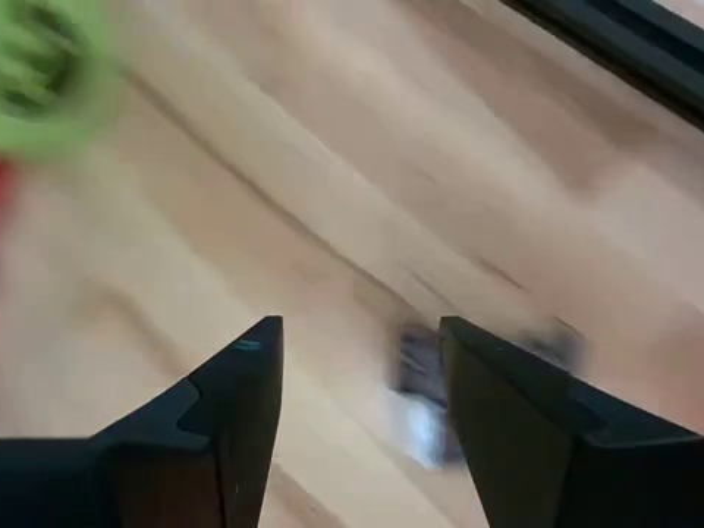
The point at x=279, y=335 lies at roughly 9.7 cm from the camera.
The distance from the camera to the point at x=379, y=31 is 23.1 cm.
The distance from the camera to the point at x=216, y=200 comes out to 25.1 cm.
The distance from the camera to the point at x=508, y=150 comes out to 21.1 cm.
